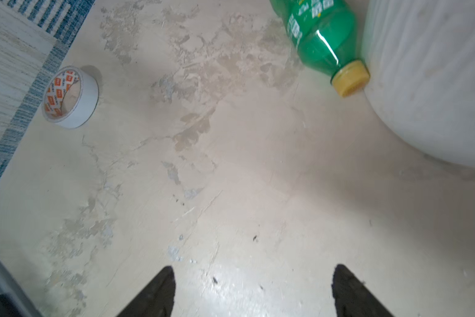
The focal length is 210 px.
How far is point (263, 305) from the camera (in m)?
0.217
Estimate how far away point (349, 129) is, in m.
0.225
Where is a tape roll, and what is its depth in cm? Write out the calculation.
Position in the image: (79, 105)
Endpoints: (57, 124), (84, 71)
Size in the image = √((84 − 57)² + (124 − 71)²) = 59 px
Real size ≈ 8.7 cm
Distance = focal length × real size / size in the image = 210 × 8.7 / 59 = 31.0 cm
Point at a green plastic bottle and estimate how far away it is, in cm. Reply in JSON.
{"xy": [312, 9], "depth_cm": 19.5}
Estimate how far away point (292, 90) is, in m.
0.251
